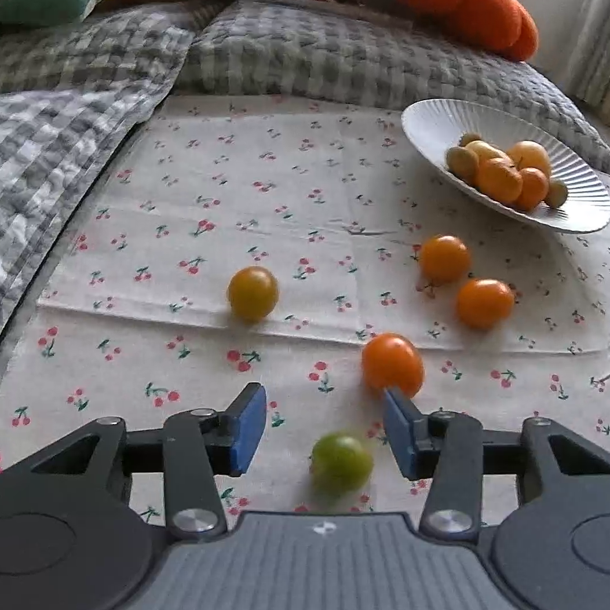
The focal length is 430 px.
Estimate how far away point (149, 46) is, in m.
0.360
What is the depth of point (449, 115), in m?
0.405
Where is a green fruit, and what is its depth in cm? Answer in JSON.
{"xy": [341, 464], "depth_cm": 17.4}
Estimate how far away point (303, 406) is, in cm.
21.2
